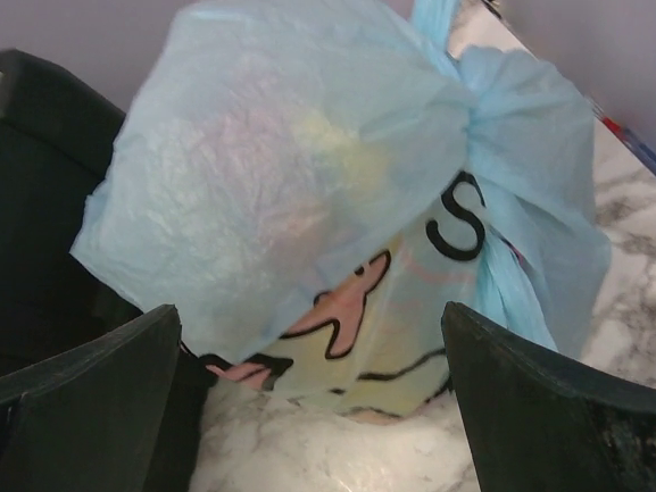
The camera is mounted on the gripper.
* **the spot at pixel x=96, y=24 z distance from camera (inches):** 12.4
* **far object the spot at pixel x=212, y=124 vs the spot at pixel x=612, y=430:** spot at pixel x=212, y=124
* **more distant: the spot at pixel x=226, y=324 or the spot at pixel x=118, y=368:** spot at pixel x=226, y=324
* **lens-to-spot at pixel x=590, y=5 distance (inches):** 12.2
